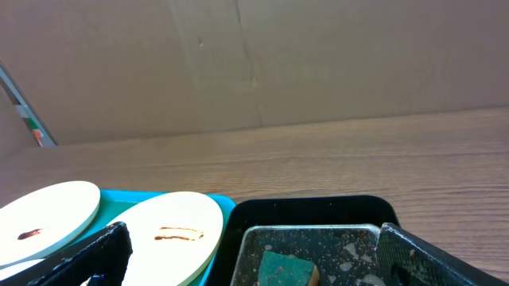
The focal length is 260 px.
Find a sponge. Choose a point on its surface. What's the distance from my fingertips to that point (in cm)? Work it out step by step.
Where the fingertips would meet: pixel (251, 236), depth ~ 9.5 cm
Sponge: pixel (285, 270), depth ~ 25.0 cm
Forward = object depth - fingertip depth = 25.0 - 9.5 = 15.5 cm
Right of the fingertips ~ 3.2 cm
Down from the fingertips ~ 9.1 cm
Distance = sqrt(forward**2 + right**2 + down**2) = sqrt(15.5**2 + 3.2**2 + 9.1**2) = 18.3 cm
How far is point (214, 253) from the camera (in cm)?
31.6
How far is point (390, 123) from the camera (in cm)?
54.4
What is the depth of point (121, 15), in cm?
59.9
